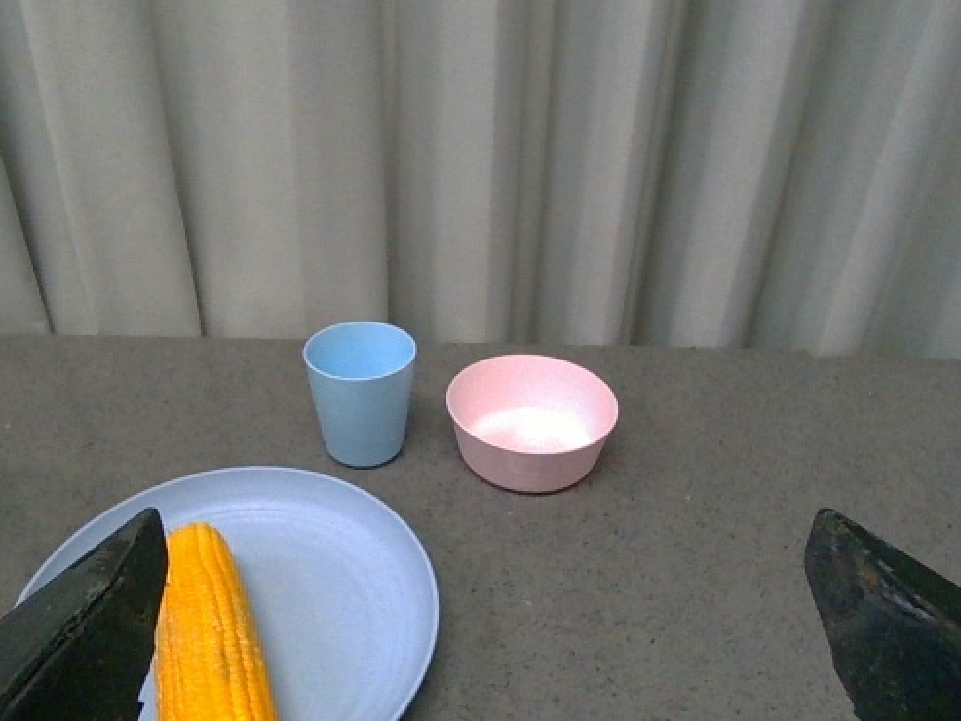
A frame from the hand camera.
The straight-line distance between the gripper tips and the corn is 279 millimeters.
